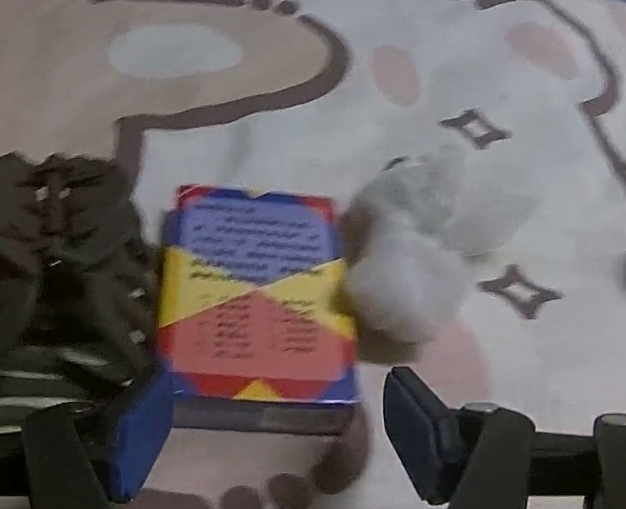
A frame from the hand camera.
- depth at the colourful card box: 7.8 in
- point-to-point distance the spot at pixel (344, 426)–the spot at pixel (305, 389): 0.7 in
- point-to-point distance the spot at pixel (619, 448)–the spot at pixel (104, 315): 4.9 in
